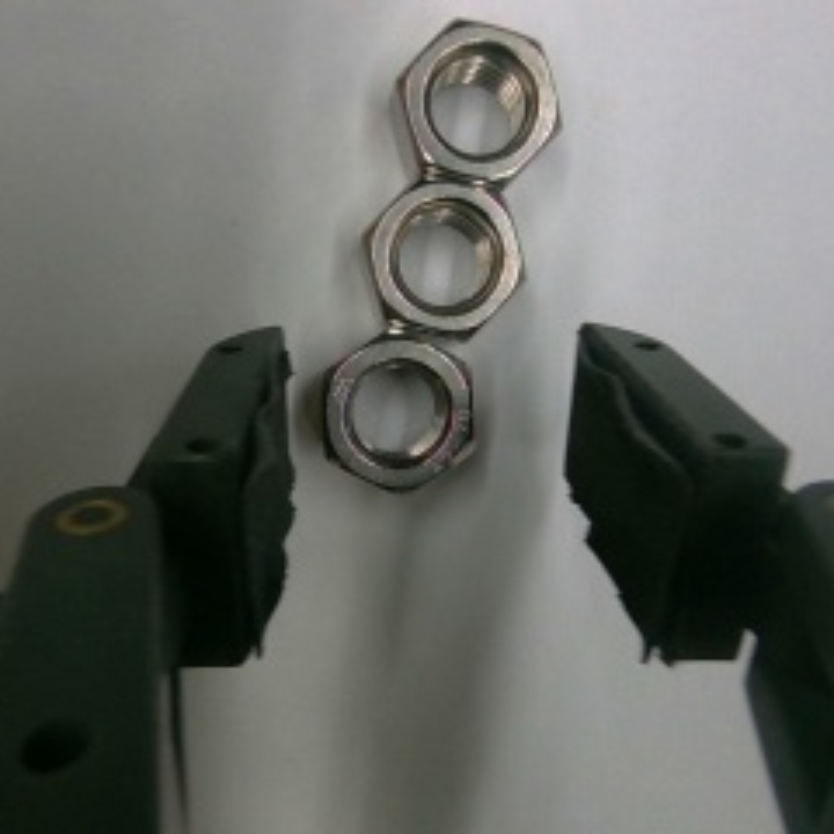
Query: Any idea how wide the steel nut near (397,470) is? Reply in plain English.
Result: The span of the steel nut near (397,470) from edge to edge is 2.1 cm.
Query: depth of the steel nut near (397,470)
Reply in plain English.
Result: In camera coordinates, the steel nut near (397,470) has a depth of 10.9 cm.
